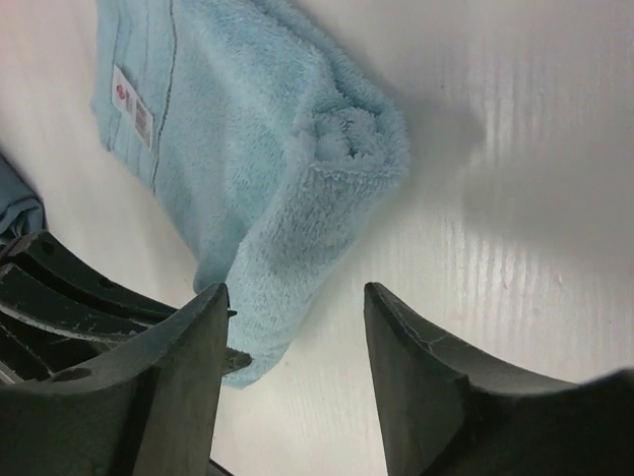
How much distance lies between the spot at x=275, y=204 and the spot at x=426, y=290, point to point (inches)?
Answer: about 2.9 inches
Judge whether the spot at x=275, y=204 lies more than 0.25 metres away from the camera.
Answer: no
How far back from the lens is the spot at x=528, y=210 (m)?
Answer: about 0.151 metres
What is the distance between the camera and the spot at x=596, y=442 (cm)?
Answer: about 4.2 centimetres
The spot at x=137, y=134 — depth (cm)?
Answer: about 29.2 centimetres
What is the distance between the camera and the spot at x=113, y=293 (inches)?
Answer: about 8.5 inches
